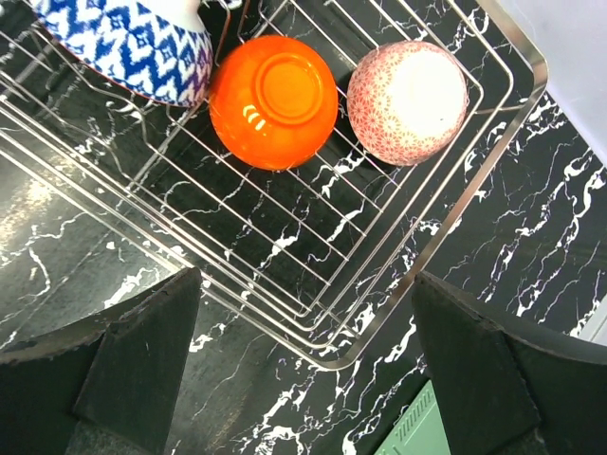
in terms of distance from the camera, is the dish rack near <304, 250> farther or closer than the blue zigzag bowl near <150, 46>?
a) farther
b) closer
a

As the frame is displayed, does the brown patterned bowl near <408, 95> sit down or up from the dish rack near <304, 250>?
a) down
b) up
b

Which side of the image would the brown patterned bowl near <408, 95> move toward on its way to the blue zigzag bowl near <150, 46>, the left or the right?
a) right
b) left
b

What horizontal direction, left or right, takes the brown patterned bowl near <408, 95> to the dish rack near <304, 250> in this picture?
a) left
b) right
a

